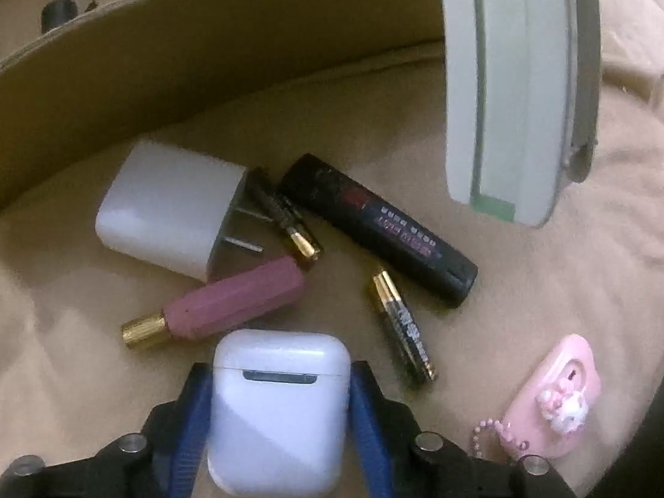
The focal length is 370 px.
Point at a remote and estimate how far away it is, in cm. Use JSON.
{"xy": [508, 43], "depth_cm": 4.0}
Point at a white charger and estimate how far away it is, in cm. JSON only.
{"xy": [169, 210], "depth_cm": 11.9}
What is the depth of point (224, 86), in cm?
13.2
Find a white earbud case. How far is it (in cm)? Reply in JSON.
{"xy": [278, 425], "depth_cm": 10.0}
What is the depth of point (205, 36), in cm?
8.8
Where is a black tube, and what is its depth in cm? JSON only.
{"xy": [381, 231], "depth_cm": 13.1}
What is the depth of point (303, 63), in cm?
13.6
